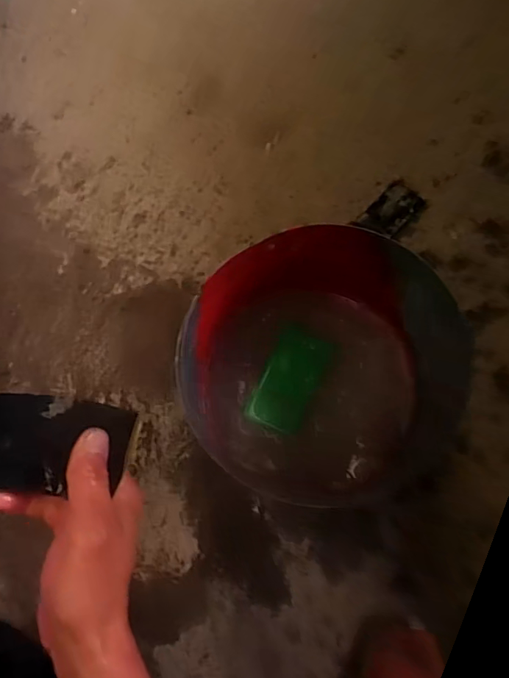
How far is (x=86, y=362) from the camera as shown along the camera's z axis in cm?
83.7

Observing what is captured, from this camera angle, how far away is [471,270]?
0.83m

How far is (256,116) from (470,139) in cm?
38.9

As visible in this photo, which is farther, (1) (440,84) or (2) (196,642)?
(1) (440,84)

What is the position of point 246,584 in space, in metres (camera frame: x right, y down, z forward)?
(-0.012, 0.356, 0.750)

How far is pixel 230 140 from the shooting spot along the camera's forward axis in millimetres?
953

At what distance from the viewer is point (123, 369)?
842 mm

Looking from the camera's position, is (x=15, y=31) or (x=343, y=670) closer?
(x=343, y=670)

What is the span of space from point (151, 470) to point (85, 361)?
21.0 cm

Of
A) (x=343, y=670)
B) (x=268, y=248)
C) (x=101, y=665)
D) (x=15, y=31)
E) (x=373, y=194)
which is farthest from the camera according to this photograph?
(x=15, y=31)

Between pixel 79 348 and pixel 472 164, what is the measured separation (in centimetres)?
75.3

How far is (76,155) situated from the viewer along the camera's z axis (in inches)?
37.43

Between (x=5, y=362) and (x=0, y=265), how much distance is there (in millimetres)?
173

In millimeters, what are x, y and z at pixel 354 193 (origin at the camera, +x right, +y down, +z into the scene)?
(180, -262, 926)

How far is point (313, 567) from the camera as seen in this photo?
750 mm

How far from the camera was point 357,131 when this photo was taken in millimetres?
956

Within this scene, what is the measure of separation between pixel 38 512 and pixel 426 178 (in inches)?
32.39

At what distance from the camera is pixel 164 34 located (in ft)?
3.44

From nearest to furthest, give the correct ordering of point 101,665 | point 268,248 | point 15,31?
point 101,665 < point 268,248 < point 15,31

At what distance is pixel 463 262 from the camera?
848 millimetres

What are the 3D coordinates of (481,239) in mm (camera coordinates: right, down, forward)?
(374, -164, 853)

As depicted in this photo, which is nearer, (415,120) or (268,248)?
(268,248)

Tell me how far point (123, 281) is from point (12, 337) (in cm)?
20.3
